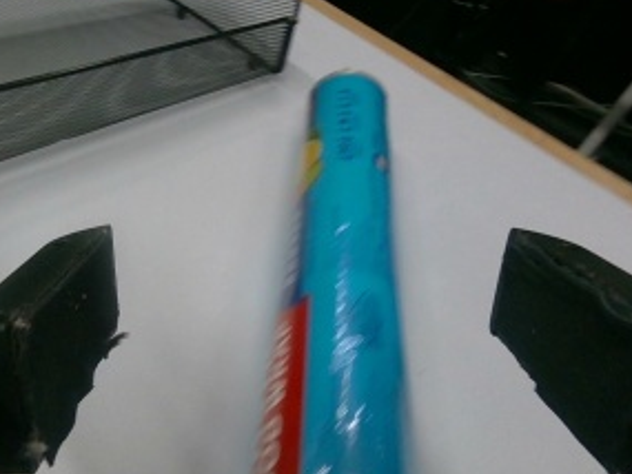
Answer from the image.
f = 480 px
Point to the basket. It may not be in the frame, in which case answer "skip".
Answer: (41, 58)
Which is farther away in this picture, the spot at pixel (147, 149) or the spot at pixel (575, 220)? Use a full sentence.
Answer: Of the two, the spot at pixel (147, 149) and the spot at pixel (575, 220), the farther is the spot at pixel (575, 220).
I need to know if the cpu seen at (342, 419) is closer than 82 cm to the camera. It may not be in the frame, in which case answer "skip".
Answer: skip
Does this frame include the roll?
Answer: yep
